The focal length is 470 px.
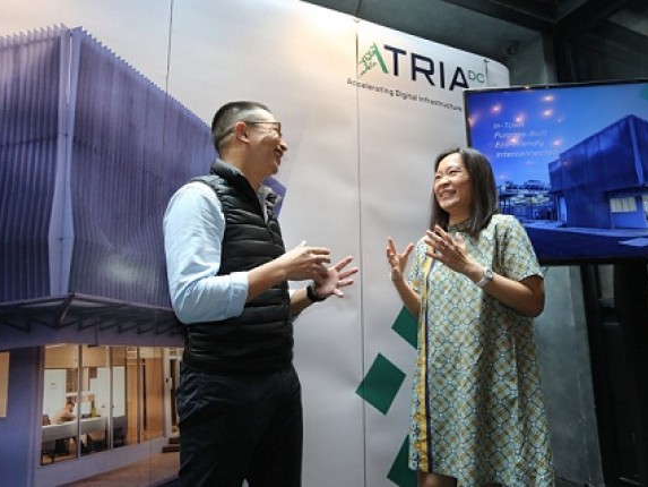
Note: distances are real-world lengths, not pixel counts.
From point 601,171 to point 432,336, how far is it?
3.67ft

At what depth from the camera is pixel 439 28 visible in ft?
9.73

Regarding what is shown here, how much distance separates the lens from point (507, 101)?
7.24 ft

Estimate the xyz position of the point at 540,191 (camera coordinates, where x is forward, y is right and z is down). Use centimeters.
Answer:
(216, 99, -24)

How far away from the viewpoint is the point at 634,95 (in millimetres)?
2063

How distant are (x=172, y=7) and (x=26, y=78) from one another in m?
0.66

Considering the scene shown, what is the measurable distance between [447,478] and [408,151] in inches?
60.0

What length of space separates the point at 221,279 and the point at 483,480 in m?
1.05

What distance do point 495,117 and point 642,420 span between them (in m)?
1.40

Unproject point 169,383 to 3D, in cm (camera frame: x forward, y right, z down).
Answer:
(167, -55, 50)

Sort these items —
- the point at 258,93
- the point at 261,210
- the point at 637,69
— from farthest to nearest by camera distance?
the point at 637,69 > the point at 258,93 > the point at 261,210

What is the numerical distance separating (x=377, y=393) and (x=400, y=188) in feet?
3.27

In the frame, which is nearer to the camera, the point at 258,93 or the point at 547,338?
the point at 258,93

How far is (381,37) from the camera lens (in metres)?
2.43

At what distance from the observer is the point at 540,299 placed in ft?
5.01

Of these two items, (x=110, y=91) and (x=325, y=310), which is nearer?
(x=110, y=91)

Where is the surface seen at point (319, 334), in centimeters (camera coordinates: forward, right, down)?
(205, -2, 40)

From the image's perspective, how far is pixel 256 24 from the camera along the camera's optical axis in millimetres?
2060

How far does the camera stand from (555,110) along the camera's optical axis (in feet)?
7.08

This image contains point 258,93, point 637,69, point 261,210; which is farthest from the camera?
point 637,69

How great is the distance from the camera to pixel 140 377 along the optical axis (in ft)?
5.24

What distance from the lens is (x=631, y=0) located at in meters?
2.68

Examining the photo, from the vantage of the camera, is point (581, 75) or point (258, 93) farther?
point (581, 75)
